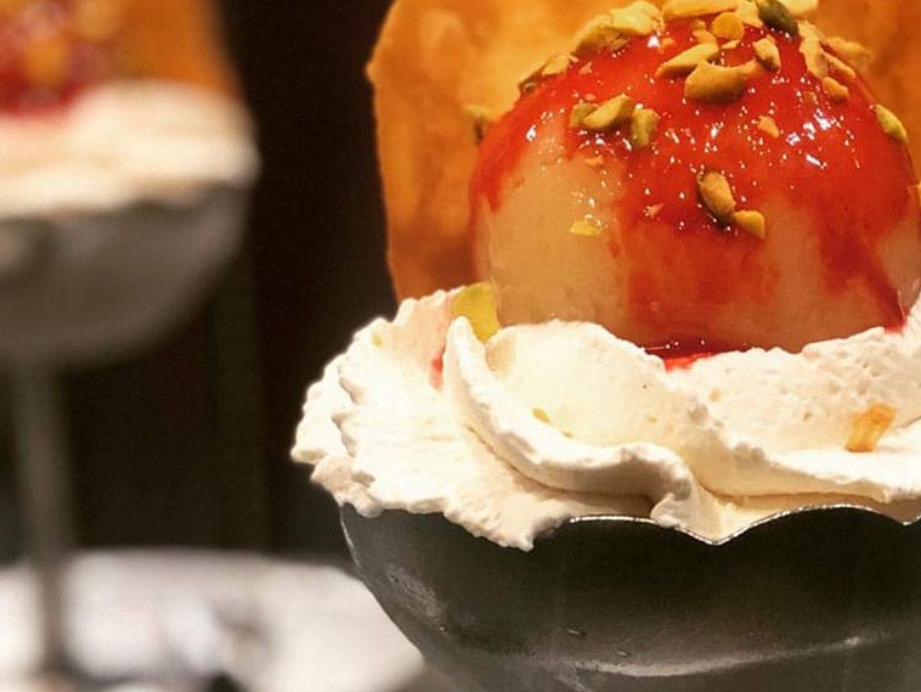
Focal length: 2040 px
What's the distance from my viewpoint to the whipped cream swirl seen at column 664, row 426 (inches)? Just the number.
9.6
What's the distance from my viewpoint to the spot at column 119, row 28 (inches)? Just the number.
18.4
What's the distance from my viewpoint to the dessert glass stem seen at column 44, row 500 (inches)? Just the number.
19.6
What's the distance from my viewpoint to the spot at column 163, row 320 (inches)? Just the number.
18.8
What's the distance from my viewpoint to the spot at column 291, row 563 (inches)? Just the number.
16.1
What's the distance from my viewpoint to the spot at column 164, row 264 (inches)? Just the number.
17.7
